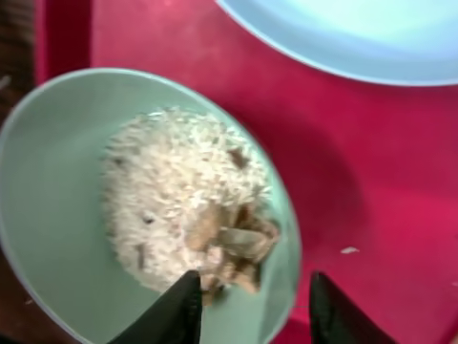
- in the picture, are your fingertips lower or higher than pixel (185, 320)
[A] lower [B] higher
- B
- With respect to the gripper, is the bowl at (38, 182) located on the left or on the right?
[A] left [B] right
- A
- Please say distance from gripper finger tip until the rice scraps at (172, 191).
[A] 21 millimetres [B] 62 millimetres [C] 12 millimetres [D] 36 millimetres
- B
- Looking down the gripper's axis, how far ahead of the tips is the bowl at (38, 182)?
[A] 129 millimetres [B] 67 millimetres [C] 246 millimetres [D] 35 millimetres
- D
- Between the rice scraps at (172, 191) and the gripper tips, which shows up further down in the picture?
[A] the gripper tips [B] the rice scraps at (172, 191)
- A
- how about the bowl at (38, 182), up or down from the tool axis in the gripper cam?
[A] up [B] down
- A
